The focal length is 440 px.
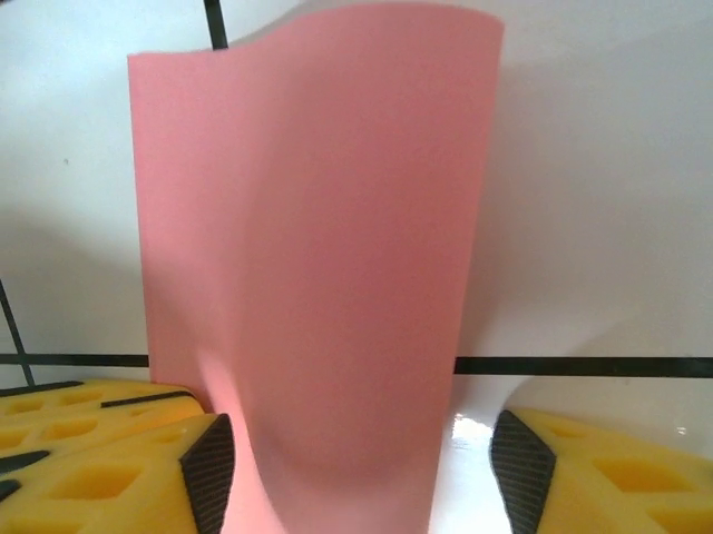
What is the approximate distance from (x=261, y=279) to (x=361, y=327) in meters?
0.03

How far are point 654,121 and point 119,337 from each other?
136mm

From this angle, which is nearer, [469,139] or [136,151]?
[469,139]

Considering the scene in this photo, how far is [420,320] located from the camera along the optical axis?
0.09 metres

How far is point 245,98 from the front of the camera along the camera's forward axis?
0.308ft

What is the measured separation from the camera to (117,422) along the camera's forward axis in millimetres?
99

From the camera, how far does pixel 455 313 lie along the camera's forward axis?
8.9 cm

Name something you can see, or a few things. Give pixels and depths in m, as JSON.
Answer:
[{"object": "paper", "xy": [324, 256], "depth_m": 0.094}]

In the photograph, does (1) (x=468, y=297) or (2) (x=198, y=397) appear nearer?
(1) (x=468, y=297)

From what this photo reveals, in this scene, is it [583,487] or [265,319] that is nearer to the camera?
[583,487]

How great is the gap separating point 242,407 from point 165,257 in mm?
44

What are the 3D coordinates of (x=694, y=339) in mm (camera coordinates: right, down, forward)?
(59, 12, 76)

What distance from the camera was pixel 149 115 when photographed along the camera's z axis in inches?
4.07

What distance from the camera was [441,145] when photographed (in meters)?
0.08

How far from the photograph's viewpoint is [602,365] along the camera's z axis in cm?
8.2

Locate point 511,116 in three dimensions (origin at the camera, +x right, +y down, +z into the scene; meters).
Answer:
(0.028, -0.027, 0.077)

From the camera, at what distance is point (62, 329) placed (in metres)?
0.13

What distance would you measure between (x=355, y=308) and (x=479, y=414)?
35 mm
